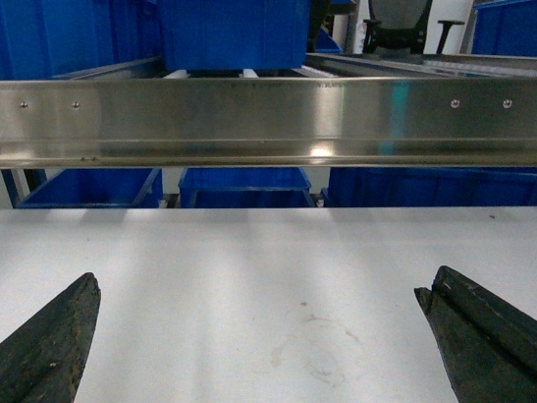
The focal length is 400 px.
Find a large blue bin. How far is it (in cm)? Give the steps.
Position in the image: (505, 28)
Endpoints: (504, 0), (504, 54)
Size in the image = 54 - 0 = 54 px
Actual size: about 14.5 cm
Depth = focal length * actual size / size in the image = 400 * 14.5 / 54 = 107.4 cm
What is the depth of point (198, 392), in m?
0.301
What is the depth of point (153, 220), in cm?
51.0
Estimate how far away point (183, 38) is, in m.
0.877
